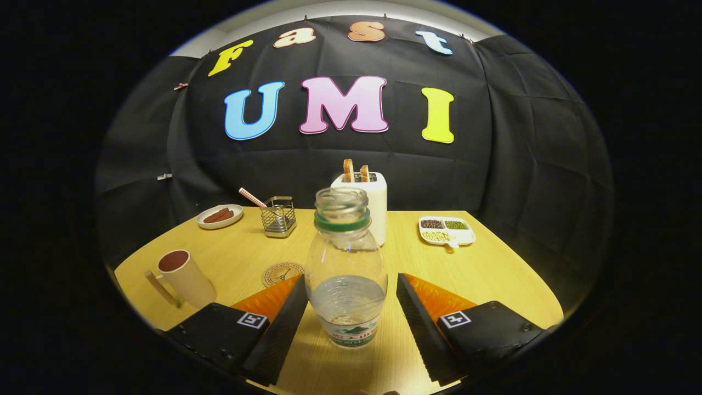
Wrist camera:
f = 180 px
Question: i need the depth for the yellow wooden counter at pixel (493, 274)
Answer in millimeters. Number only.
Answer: 245

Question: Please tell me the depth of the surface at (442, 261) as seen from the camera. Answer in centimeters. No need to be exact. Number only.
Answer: 31

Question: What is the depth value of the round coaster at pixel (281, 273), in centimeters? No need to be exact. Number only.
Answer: 28

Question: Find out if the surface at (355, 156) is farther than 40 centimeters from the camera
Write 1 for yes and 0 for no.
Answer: 1

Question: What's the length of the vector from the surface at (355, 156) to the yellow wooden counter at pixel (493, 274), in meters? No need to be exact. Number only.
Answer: 0.60

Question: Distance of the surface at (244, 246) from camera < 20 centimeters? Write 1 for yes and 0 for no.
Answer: 0

